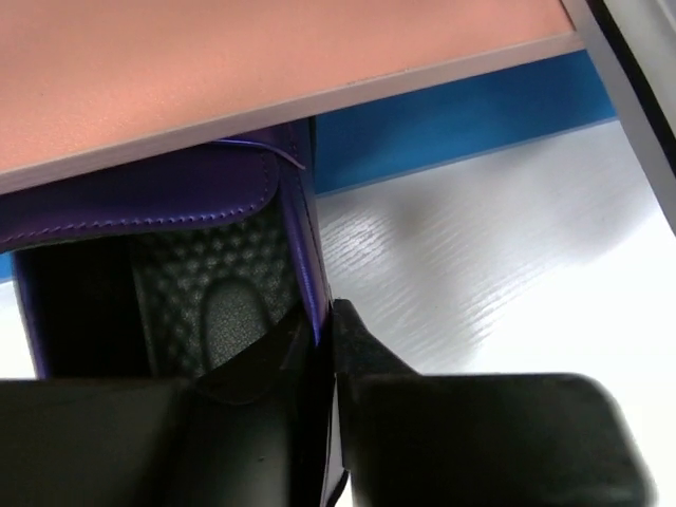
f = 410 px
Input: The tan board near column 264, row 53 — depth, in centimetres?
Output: Roughly 8.4 cm
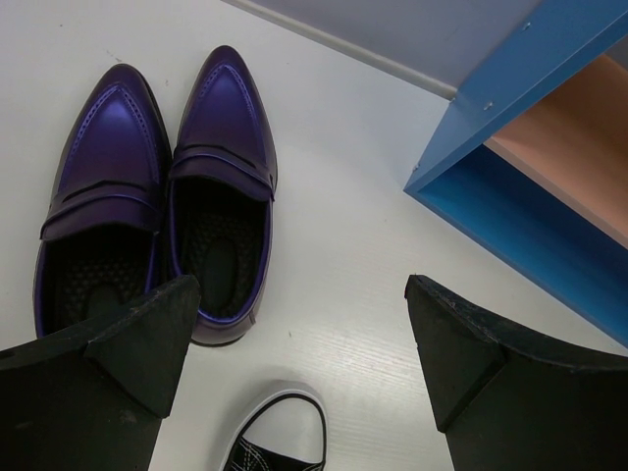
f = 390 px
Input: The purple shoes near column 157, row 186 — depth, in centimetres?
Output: Roughly 31.9 cm
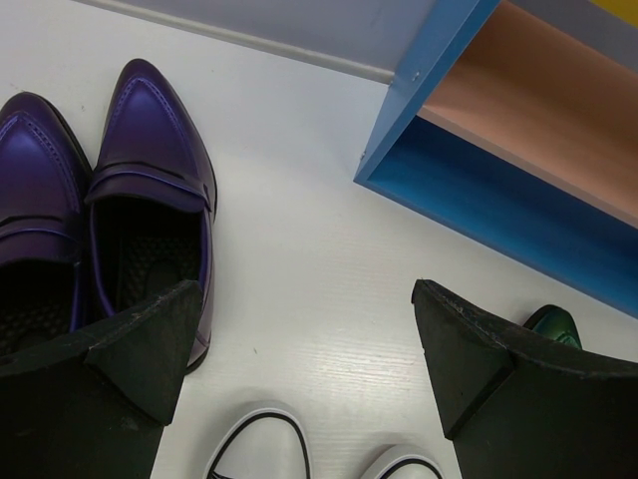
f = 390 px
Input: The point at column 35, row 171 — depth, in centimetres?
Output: Roughly 30.4 cm
